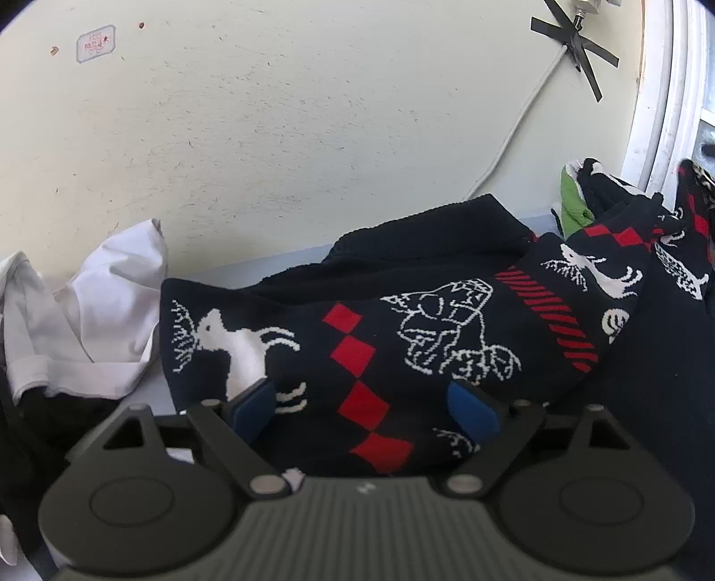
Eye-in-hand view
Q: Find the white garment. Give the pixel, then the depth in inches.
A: x=90, y=322, 6 in
